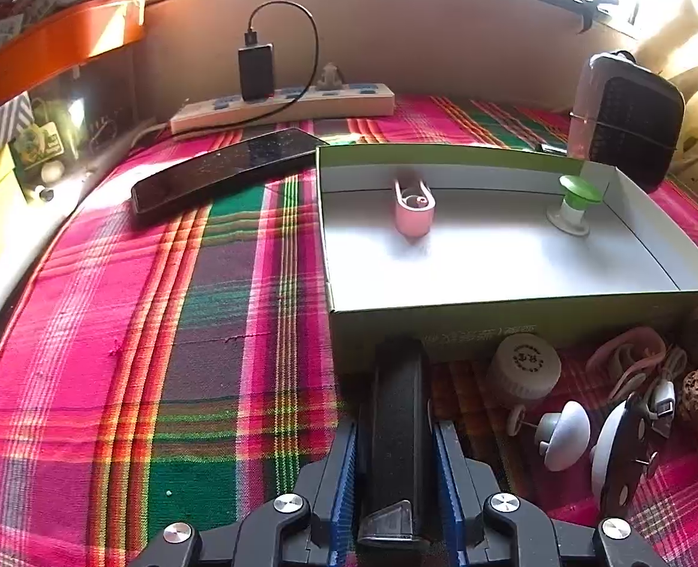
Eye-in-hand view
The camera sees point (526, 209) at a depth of 9.2 inches.
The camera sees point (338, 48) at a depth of 18.2 inches.
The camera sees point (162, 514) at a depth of 3.9 inches.
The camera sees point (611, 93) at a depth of 9.1 inches.
